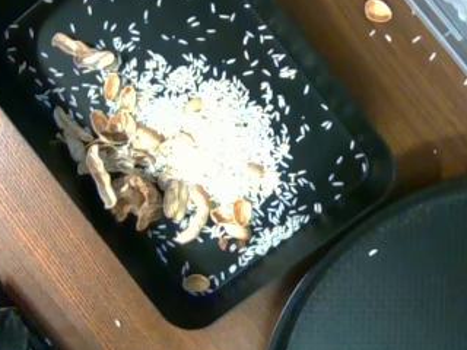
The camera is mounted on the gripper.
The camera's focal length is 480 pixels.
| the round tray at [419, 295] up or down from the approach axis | Down. |
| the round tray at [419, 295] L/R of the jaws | Right. |
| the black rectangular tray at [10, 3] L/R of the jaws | Left. |
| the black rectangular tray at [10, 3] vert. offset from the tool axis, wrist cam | Up: 3 cm. |
